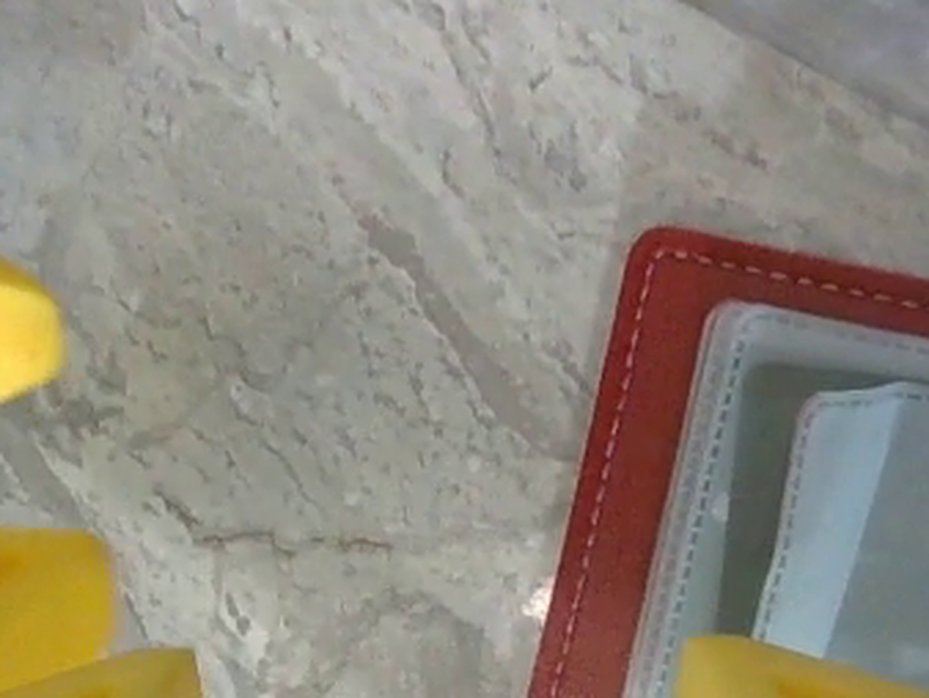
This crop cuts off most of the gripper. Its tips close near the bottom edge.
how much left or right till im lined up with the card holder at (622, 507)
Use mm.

25 mm right

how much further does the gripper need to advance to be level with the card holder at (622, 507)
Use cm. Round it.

4 cm

